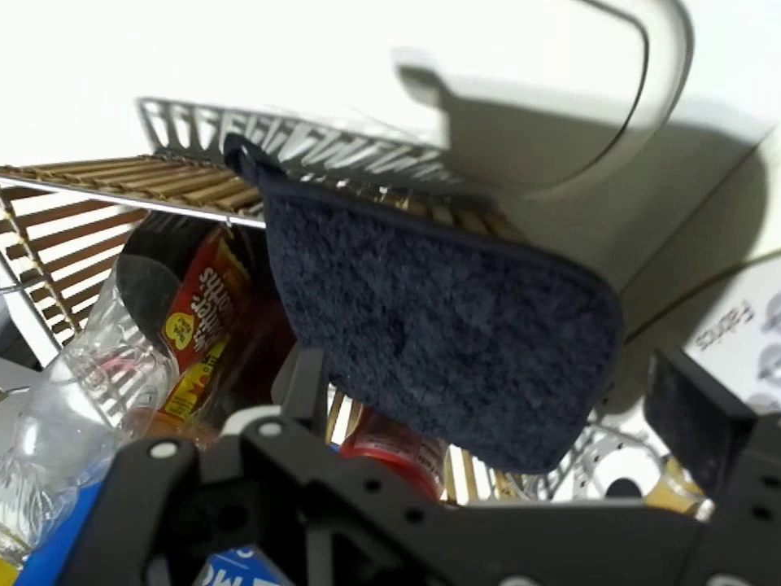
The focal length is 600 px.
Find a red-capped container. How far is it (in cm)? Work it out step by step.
Position in the image: (399, 451)
Endpoints: (354, 429), (442, 473)
Size in pixels = sqrt((442 - 354)^2 + (473 - 429)^2) = 98 px
Real size ≈ 6.2 cm
Depth = focal length * real size / size in pixels = 600 * 6.2 / 98 = 38.0 cm
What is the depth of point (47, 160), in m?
0.44
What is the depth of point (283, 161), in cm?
37.6
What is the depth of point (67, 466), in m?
0.29
